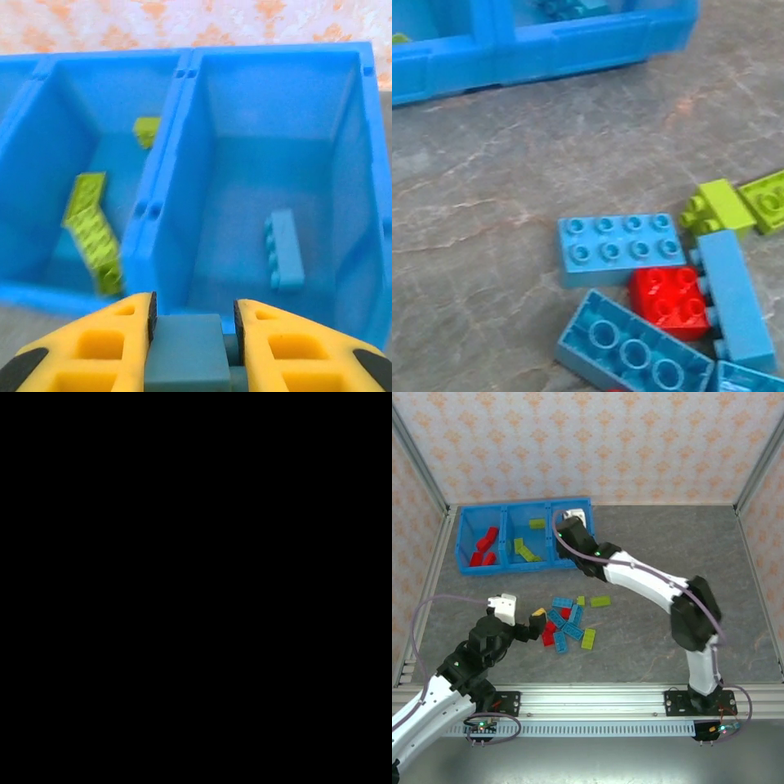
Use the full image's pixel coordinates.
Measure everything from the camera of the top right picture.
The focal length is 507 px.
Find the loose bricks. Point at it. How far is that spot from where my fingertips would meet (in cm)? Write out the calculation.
Where the fingertips would meet: at (561, 320), depth ~ 9.4 cm
Loose bricks: at (665, 299), depth ~ 24.8 cm
Ahead = object depth - fingertip depth = 24.8 - 9.4 = 15.4 cm
Right of the fingertips ~ 5.3 cm
Down from the fingertips ~ 4.7 cm
Total distance = sqrt(ahead**2 + right**2 + down**2) = sqrt(15.4**2 + 5.3**2 + 4.7**2) = 17.0 cm
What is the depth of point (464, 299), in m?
0.253
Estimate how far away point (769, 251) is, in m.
0.299
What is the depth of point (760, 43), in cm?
44.9
